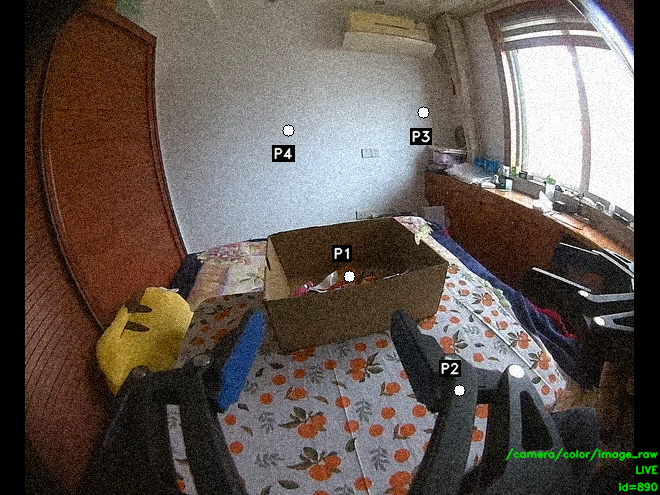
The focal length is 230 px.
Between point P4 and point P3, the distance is 51.7 in.
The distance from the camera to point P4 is 70.3 in.
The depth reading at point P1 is 20.6 in.
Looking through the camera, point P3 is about 73.2 in away.
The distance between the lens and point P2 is 2.4 in.
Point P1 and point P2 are 18.2 in apart.
